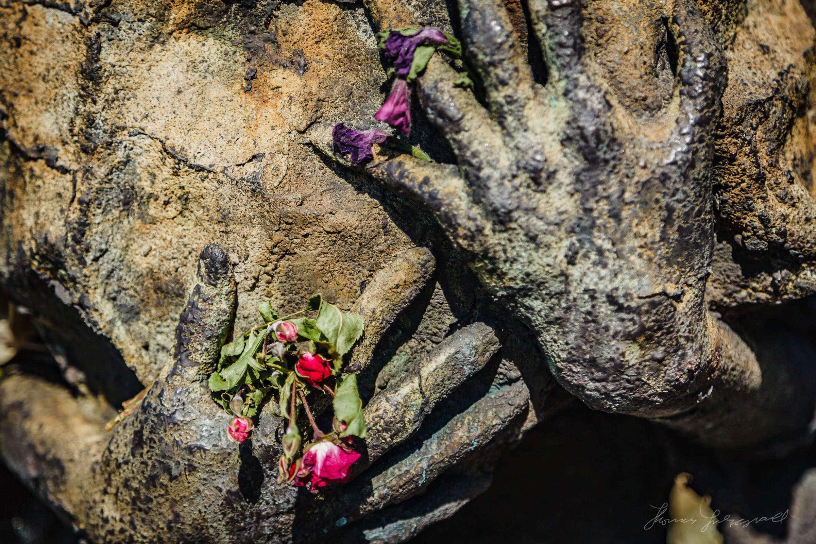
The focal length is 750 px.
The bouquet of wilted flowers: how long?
Approx. 8.2 centimeters
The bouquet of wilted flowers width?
Approx. 5.8 centimeters
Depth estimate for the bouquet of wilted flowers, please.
Approx. 31.8 centimeters
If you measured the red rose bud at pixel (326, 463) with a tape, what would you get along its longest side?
Approx. 2.7 centimeters
